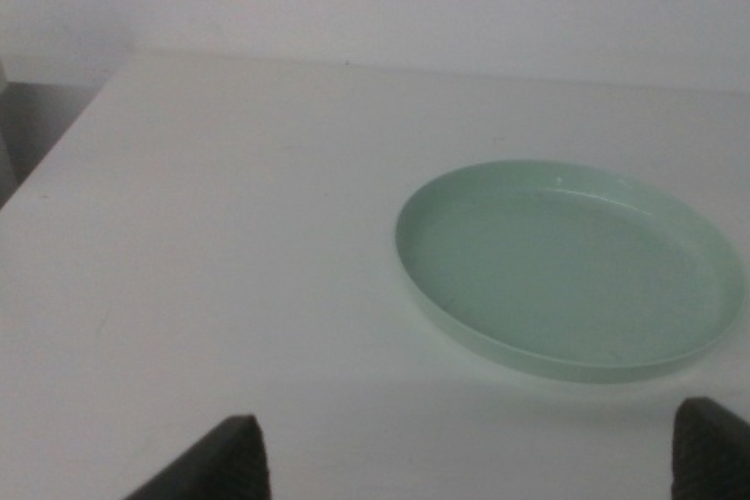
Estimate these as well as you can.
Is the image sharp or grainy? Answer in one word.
Grainy
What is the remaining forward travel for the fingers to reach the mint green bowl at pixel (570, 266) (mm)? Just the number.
258
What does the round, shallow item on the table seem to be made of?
Smooth plastic
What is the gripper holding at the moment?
Nothing
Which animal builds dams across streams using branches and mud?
The beaver
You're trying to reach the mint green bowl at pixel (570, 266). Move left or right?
right
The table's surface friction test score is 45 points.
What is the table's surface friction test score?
45 points
